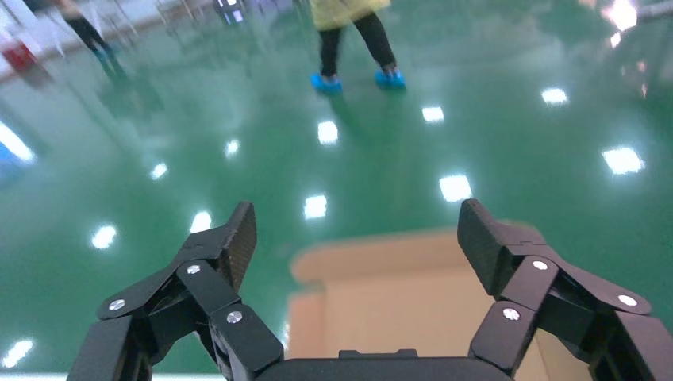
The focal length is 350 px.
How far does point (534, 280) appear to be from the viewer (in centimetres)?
9.4

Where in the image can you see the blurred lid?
(398, 294)

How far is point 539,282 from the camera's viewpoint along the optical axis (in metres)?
0.093
